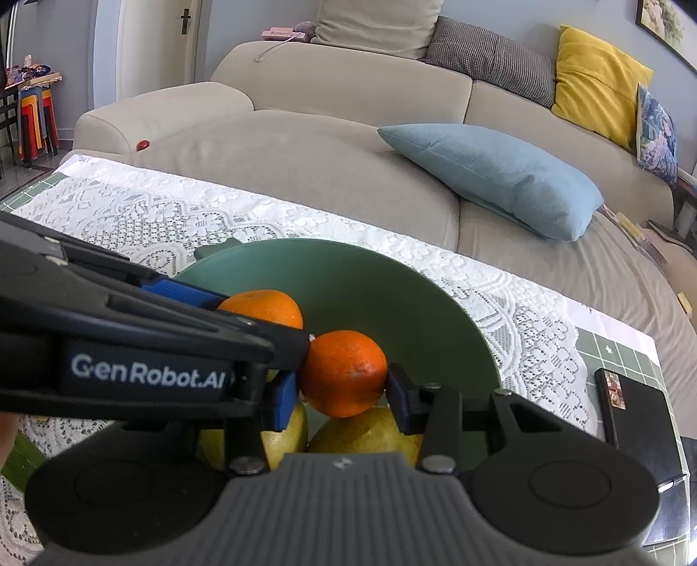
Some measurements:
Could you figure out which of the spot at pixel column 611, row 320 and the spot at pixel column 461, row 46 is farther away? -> The spot at pixel column 461, row 46
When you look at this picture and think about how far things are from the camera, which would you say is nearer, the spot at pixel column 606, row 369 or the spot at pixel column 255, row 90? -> The spot at pixel column 606, row 369
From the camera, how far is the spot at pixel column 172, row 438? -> 61 millimetres
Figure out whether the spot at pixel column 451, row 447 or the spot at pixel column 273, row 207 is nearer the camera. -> The spot at pixel column 451, row 447
